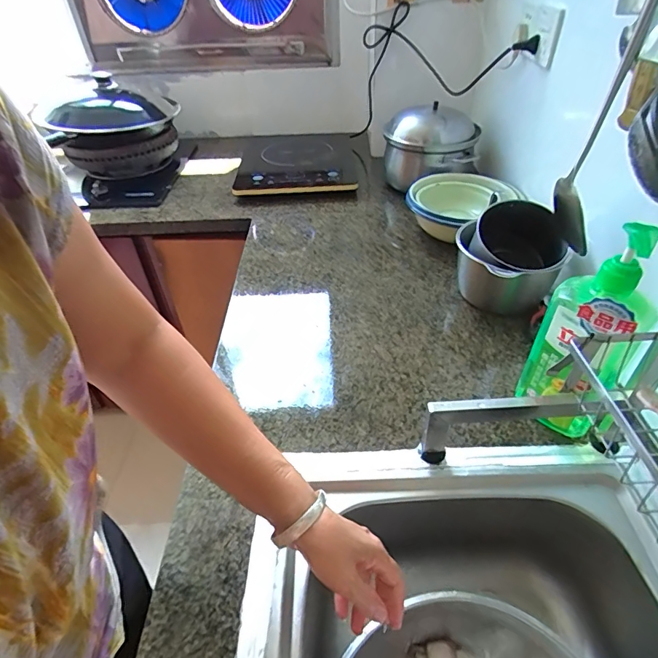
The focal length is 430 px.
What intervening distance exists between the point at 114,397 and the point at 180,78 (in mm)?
1336

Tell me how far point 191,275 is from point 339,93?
0.799m

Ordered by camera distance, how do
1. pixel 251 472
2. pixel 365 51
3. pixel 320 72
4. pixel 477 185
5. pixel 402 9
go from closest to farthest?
pixel 251 472, pixel 477 185, pixel 402 9, pixel 365 51, pixel 320 72

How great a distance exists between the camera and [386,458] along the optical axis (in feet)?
1.711

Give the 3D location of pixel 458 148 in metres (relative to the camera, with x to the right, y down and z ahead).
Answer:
(0.298, -0.417, 0.975)

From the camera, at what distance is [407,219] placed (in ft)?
3.190

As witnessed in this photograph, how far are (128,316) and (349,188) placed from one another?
84.4 cm

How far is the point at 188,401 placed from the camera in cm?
37.4

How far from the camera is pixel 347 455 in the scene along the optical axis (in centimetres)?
52.5

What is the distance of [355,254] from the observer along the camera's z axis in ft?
2.849

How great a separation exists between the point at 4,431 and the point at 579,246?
2.095ft

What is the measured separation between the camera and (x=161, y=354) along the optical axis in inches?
14.53

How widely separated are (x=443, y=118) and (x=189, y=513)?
96.4 centimetres

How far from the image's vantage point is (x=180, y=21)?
1.304 m

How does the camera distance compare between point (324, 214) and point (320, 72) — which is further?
point (320, 72)

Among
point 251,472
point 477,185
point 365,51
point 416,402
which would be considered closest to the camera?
point 251,472

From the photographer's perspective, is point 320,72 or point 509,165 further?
point 320,72

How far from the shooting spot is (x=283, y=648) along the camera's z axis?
0.397m

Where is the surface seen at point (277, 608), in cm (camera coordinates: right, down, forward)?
(-4.9, 27.0, 41.6)

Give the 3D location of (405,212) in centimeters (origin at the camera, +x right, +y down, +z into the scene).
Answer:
(18.0, -27.7, 100.5)

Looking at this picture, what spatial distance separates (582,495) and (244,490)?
15.12 inches

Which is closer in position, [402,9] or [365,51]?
[402,9]

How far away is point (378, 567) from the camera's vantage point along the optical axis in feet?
1.283
